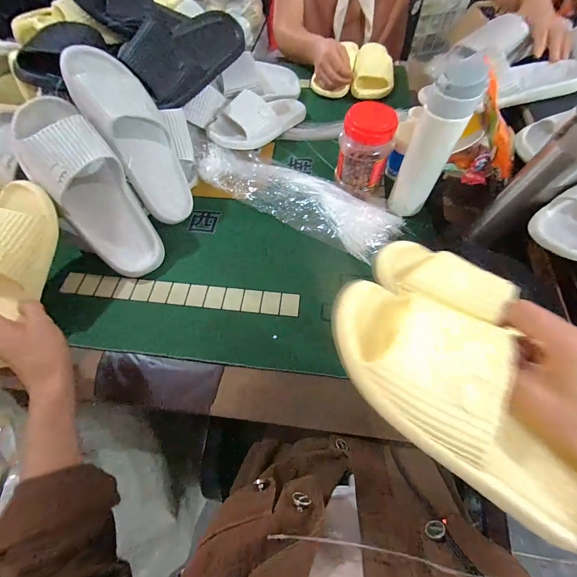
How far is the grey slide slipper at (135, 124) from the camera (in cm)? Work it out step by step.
Opposite edges: (75, 45), (190, 213)
Actual size parallel to the image plane ≈ 34.1 cm
Size in the image = √((190 − 75)² + (213 − 45)²) = 204 px
Focal length ≈ 280 px
Distance from the camera = focal length × actual size ÷ size in the image = 280 × 34.1 ÷ 204 = 46.8 cm
